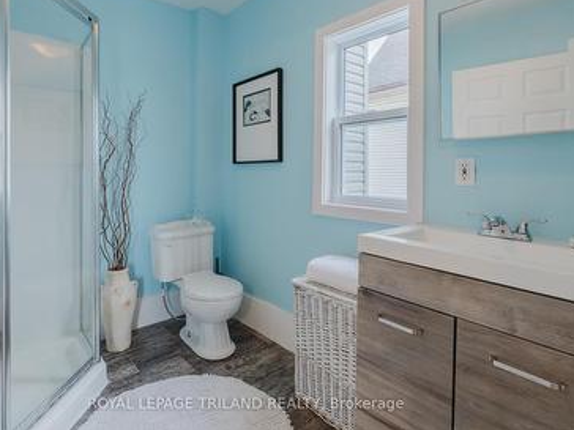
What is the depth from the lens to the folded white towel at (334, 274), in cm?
155.7
